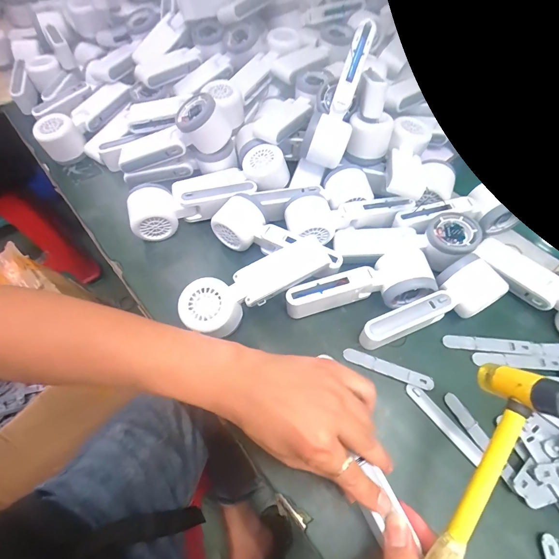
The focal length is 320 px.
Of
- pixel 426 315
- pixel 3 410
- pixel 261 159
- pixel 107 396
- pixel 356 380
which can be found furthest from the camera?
pixel 3 410

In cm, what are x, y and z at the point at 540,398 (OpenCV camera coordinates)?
(17.2, 7.8, 21.3)

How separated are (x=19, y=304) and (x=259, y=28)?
0.522 metres

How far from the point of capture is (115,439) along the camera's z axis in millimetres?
446

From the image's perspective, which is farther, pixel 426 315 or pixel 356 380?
pixel 426 315

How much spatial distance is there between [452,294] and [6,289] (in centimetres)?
42.3

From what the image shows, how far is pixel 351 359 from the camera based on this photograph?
35.0 centimetres

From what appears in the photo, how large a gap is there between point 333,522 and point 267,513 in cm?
67.5

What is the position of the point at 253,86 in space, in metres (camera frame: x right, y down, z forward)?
(-0.039, -0.285, 0.477)

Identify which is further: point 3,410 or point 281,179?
point 3,410

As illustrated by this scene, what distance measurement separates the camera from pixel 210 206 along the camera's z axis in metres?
0.426

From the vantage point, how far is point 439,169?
1.401ft

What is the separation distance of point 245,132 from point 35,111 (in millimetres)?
301

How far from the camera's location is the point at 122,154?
1.444ft

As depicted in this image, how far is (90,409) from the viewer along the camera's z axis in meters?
0.534

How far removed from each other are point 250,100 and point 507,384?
0.476m

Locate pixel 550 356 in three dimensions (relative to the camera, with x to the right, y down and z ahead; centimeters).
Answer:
(29.2, 8.3, 34.9)

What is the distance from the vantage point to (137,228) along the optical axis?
1.292ft

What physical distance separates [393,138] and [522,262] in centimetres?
22.2

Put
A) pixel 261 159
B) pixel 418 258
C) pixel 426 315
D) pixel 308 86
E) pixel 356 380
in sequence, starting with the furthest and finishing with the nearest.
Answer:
pixel 308 86
pixel 261 159
pixel 418 258
pixel 426 315
pixel 356 380

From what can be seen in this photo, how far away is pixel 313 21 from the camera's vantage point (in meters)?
0.548

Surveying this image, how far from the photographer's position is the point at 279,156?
0.427m

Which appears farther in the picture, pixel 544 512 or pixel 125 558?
pixel 125 558
